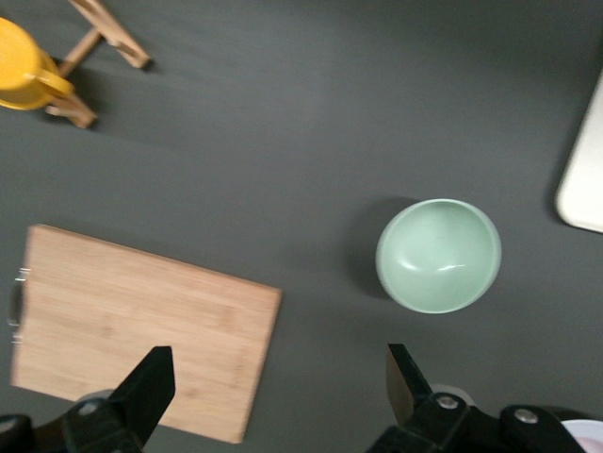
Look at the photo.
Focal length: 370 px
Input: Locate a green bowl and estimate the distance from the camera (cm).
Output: (438, 255), 45.9cm
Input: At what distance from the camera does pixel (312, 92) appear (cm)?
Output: Its depth is about 43.8cm.
